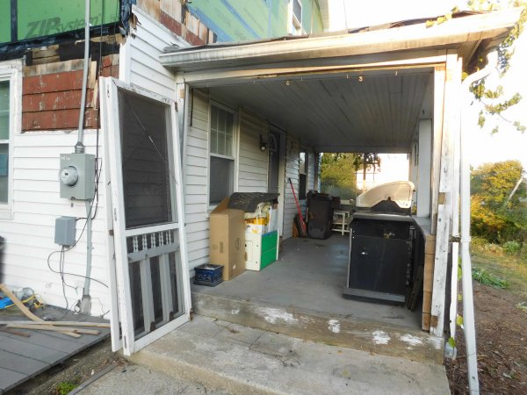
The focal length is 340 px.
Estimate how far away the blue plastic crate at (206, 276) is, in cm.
390.2
